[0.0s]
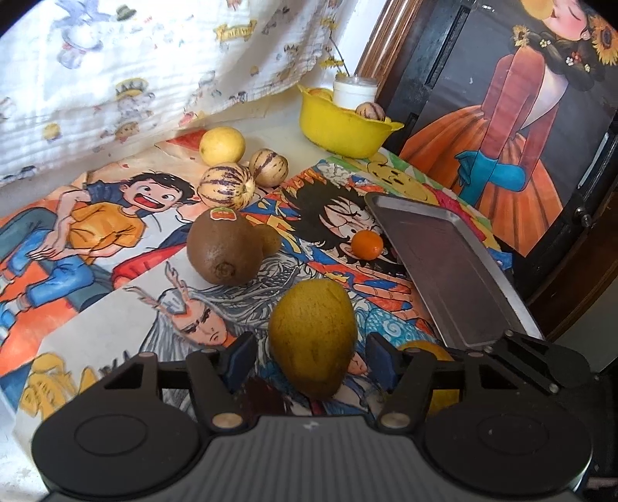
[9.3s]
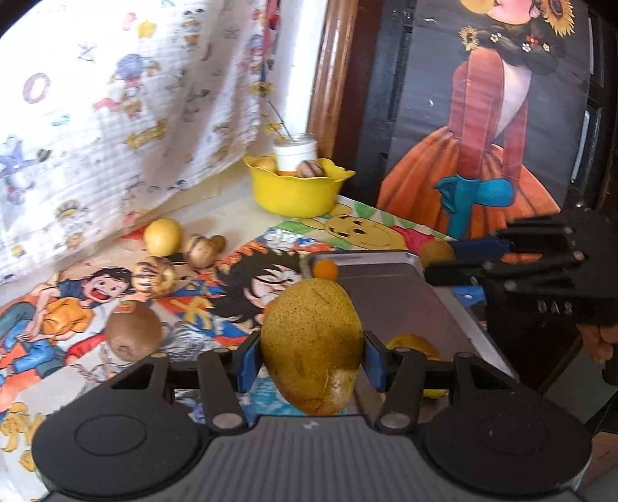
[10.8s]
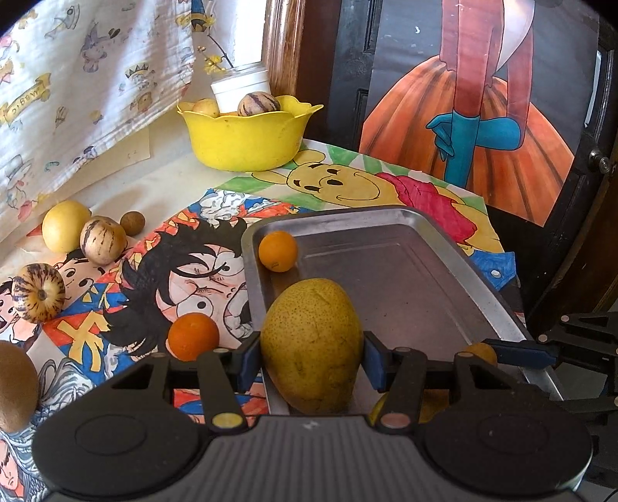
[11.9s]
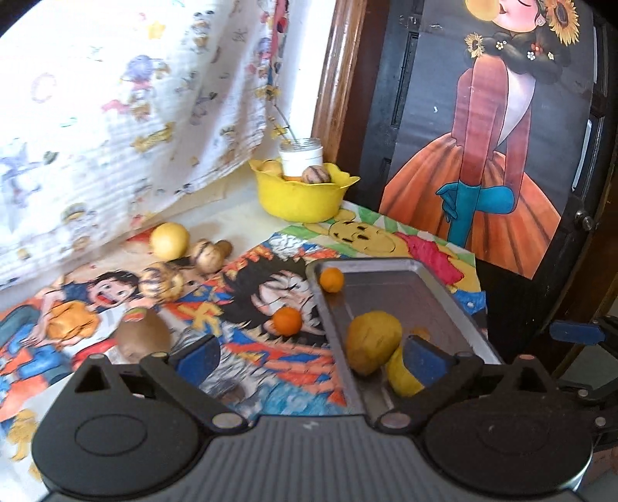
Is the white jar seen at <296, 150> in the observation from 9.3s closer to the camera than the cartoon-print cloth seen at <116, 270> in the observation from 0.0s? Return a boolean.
False
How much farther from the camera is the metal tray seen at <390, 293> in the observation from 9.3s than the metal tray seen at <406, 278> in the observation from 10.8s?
13.6 cm.
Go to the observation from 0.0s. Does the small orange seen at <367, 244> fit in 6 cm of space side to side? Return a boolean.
True
